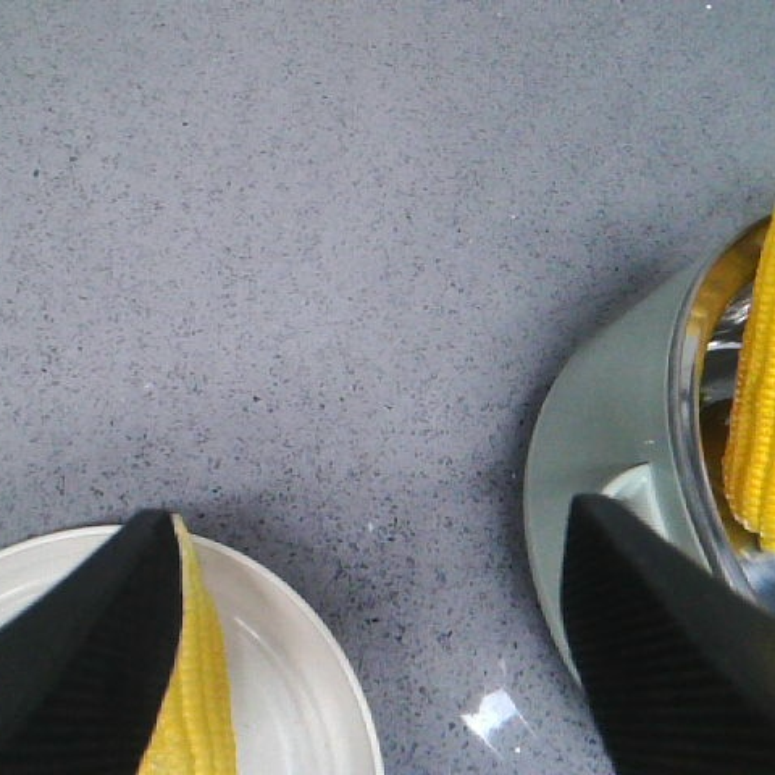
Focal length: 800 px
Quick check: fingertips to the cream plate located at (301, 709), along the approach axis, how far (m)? 0.137 m
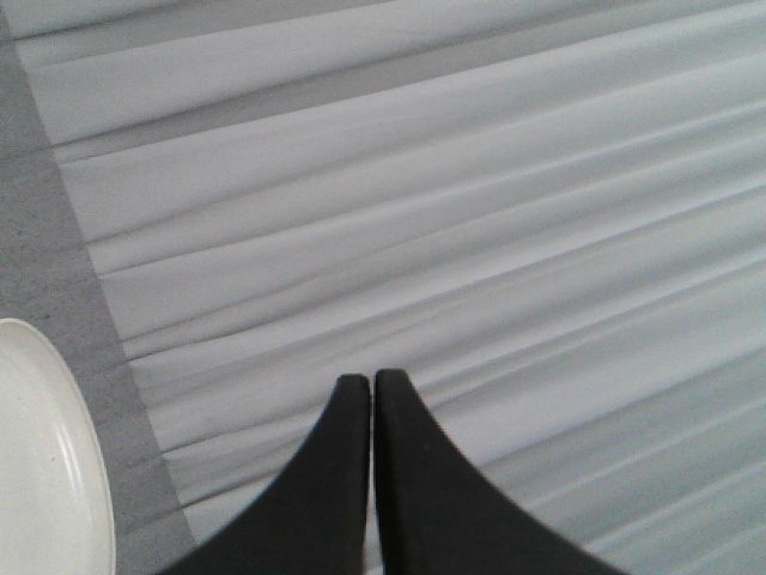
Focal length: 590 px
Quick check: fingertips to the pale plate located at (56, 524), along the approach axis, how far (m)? 0.212 m
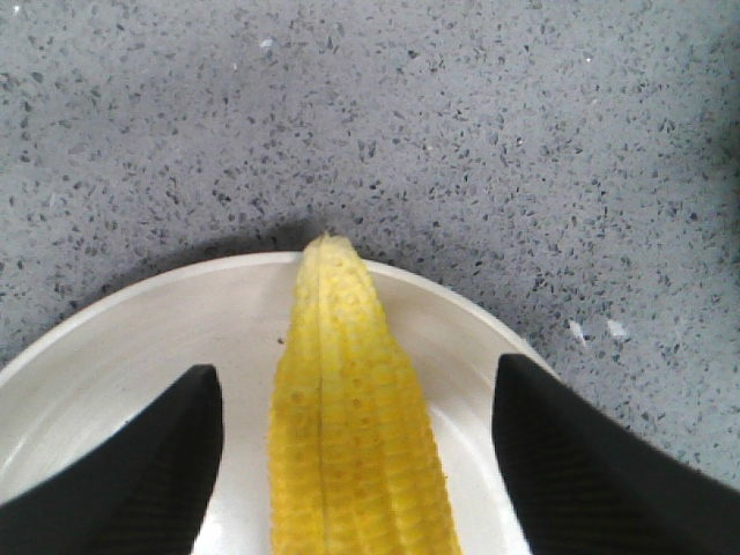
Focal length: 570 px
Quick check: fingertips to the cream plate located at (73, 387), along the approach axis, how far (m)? 0.034 m
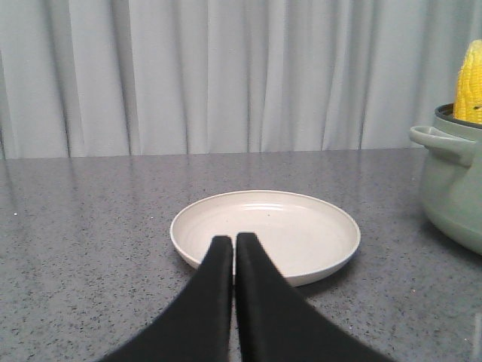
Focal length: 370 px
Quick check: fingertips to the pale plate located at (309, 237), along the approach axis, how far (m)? 0.254 m
